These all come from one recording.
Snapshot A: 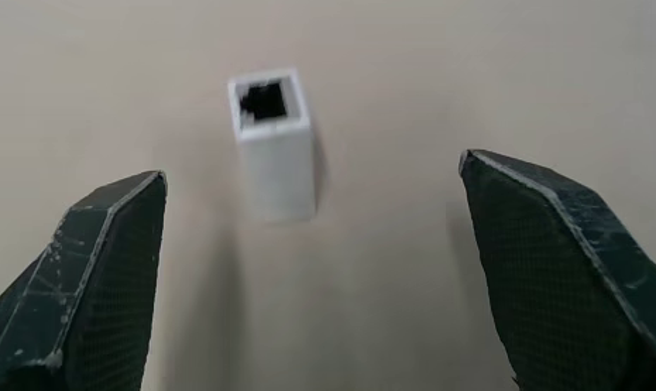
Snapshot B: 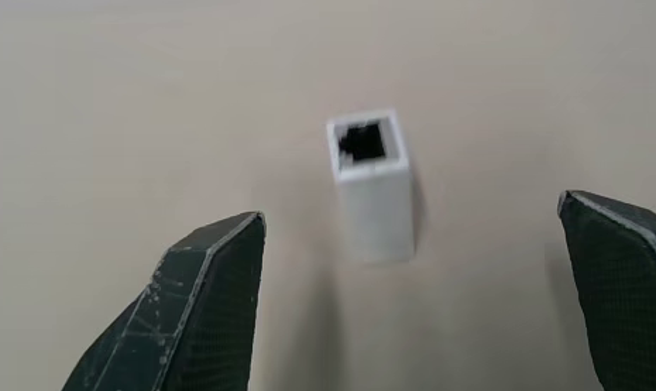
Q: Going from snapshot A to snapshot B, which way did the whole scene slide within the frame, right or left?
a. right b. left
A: a
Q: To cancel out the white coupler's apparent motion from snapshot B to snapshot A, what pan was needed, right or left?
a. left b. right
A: a
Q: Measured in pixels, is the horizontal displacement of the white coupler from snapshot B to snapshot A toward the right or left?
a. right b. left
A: b
